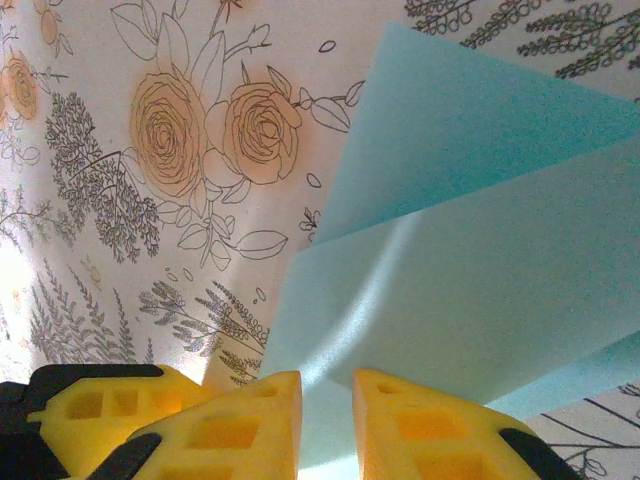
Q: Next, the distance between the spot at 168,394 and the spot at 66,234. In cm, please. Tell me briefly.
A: approx 10 centimeters
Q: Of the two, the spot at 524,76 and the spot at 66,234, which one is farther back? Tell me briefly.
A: The spot at 66,234 lies farther out.
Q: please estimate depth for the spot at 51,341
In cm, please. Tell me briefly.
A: 24 centimeters or so.
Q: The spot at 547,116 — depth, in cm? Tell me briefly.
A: It's 6 centimeters away.
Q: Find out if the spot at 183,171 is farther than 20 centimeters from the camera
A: No
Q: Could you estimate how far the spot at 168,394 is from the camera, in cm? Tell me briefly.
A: Depth: 14 centimeters.
